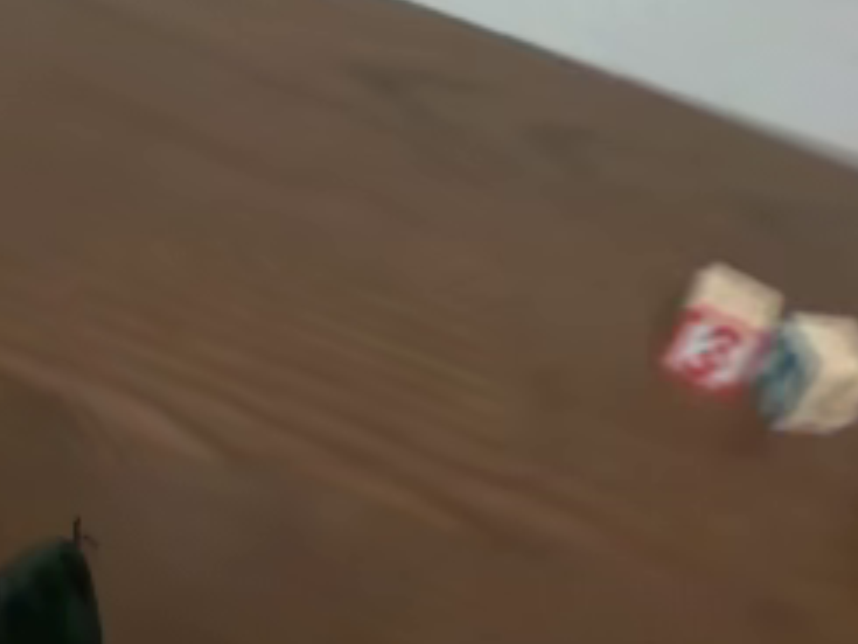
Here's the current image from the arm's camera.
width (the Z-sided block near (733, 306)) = 31 mm
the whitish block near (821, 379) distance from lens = 399 mm
